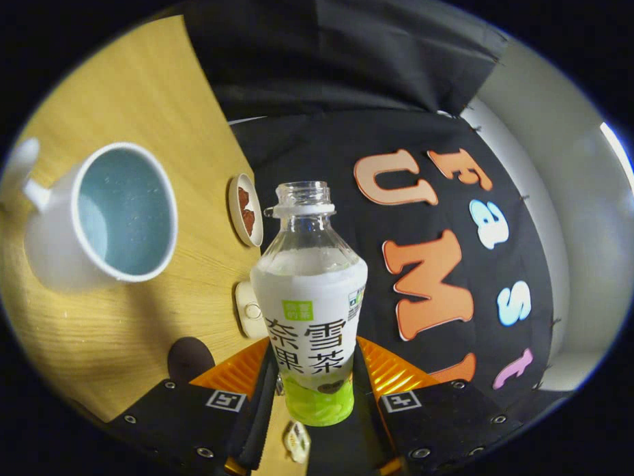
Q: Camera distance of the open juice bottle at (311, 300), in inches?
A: approximately 3.3 inches
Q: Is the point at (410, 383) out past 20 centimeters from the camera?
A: no
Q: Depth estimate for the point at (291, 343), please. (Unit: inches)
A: approximately 3.7 inches
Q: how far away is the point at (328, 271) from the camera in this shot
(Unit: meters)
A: approximately 0.086 meters
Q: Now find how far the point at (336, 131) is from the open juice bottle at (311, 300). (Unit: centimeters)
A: approximately 81.0 centimeters
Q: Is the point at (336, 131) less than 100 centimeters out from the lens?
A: yes
